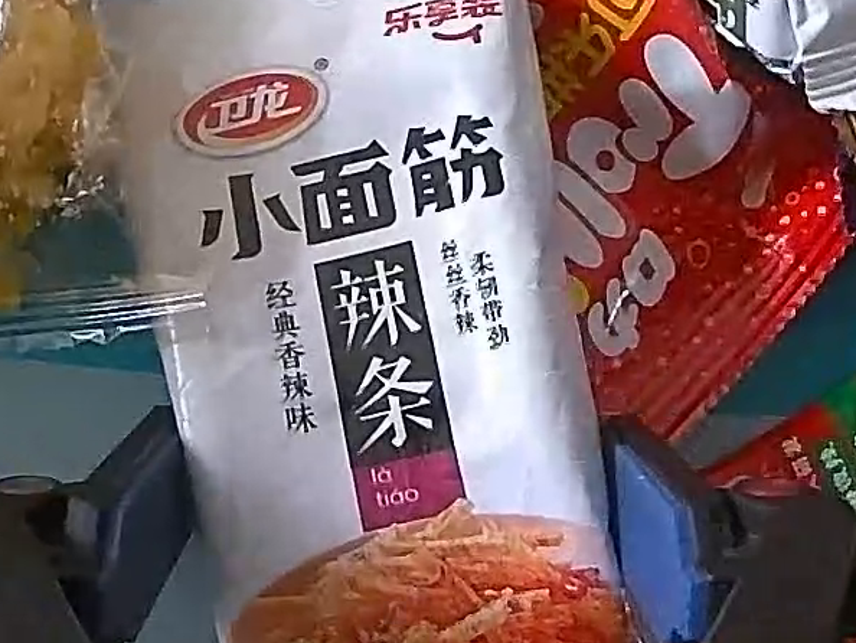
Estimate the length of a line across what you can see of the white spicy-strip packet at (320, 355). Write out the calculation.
Physical size: about 5.5 cm
Endpoints: (168, 382), (567, 313)
Size in the image = sqrt((567 - 168)^2 + (382 - 313)^2) = 405 px
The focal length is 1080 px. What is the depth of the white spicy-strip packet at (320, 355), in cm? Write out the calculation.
Depth = focal length * physical size / size in the image = 1080 * 5.5 / 405 = 14.7 cm
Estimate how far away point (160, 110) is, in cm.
16.0
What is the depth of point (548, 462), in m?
0.133
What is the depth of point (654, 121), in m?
0.175
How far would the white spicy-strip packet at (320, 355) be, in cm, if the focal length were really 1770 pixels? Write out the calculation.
Depth = focal length * physical size / size in the image = 1770 * 5.5 / 405 = 24.0 cm
